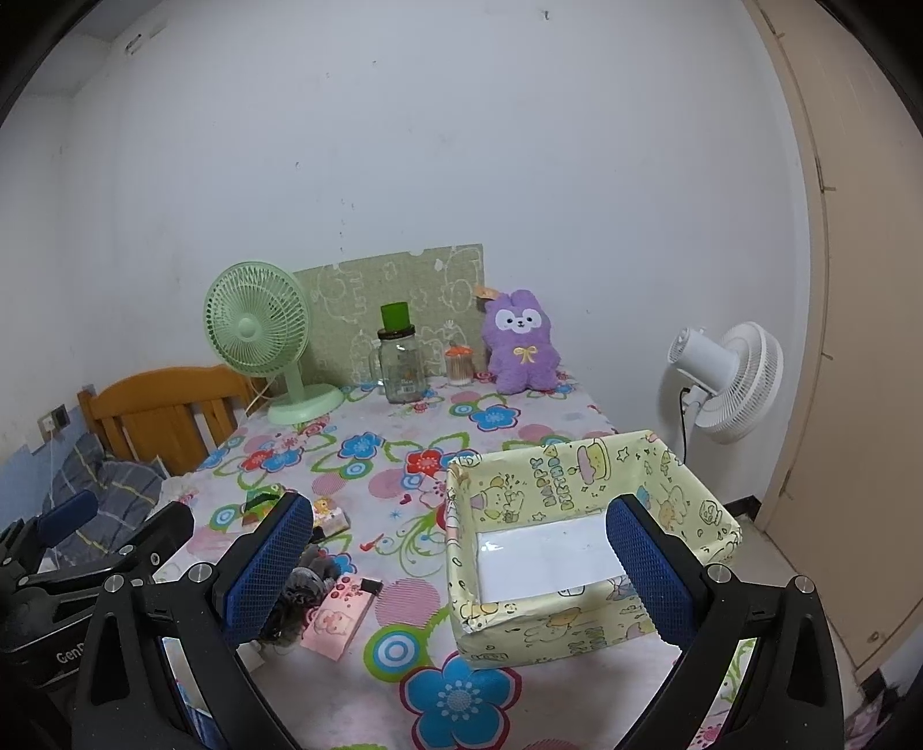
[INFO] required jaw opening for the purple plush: 119 millimetres
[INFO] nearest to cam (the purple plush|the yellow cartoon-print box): the yellow cartoon-print box
